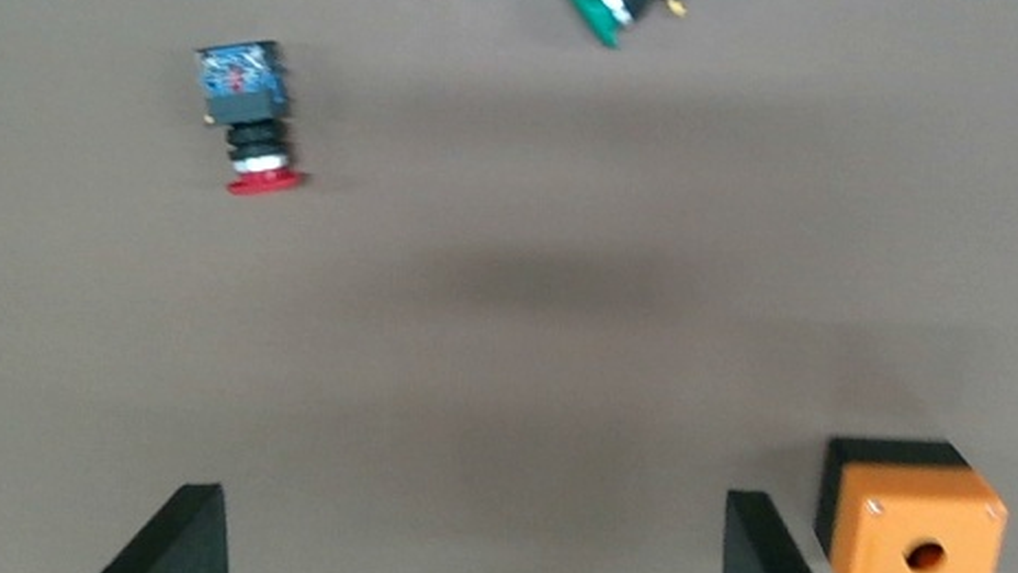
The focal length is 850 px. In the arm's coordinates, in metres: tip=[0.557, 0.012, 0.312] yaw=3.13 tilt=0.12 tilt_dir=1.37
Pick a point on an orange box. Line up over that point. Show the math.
Orange box: pixel (911, 523)
Where the gripper would land: (525, 173)
Offset right in the picture ≈ 0.206 m
Offset up in the picture ≈ -0.185 m
Picture right, in the arm's axes = (cos(yaw), sin(yaw)) = (cos(3.13), sin(3.13)) = (-1.000, 0.012)
Picture up, in the arm's axes = (-sin(yaw), cos(yaw)) = (-0.012, -1.000)
Move = offset right * picture right + offset up * picture up = 0.206 * (-1.000, 0.012) + (-0.185) * (-0.012, -1.000) = (-0.204, 0.187) m
Target = tip + move = (0.557, 0.012) + (-0.204, 0.187) = (0.353, 0.199) m
Distance to move = sqrt((-0.204)^2 + 0.187^2) = 0.277 m
Already lined up (within 0.02 m)? 0.277 >= 0.02, so no
